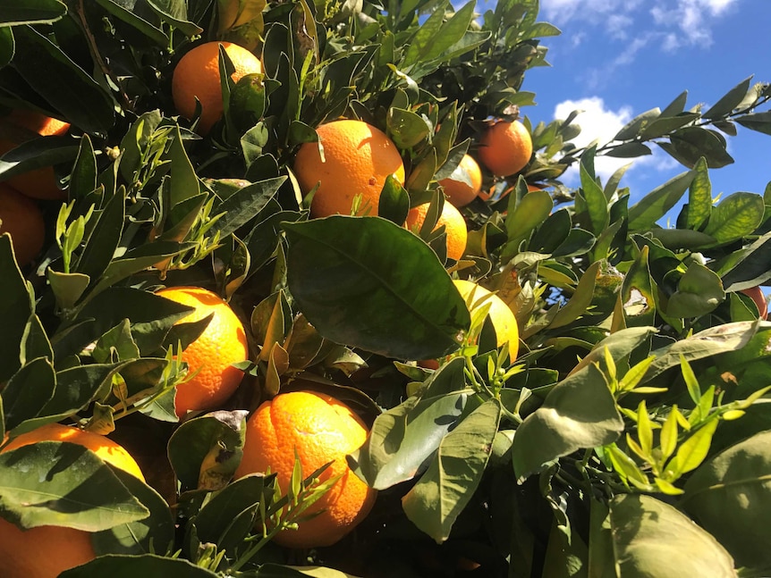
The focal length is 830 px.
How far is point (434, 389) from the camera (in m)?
0.397
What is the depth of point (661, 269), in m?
0.541
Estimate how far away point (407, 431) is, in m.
0.373
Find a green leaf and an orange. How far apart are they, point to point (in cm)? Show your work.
Green leaf: pixel (375, 287), depth ≈ 38.8 cm
Orange: pixel (314, 450), depth ≈ 39.5 cm
Offset across the image ≈ 8.3 cm
Depth offset = 39.5 − 38.8 = 0.7 cm
Total distance = √(offset across the image² + depth offset²) = √(8.3² + 0.7²) = 8.3 cm
